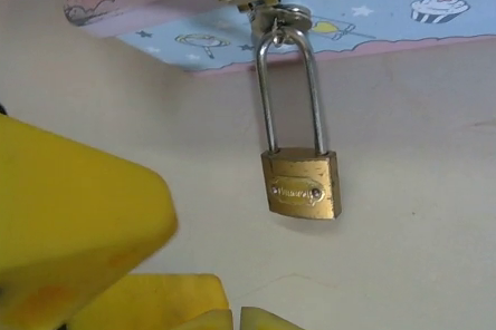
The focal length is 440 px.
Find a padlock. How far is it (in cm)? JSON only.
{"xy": [298, 174], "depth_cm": 16.7}
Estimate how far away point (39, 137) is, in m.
0.076
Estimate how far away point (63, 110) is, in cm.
30.3
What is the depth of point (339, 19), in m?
0.151
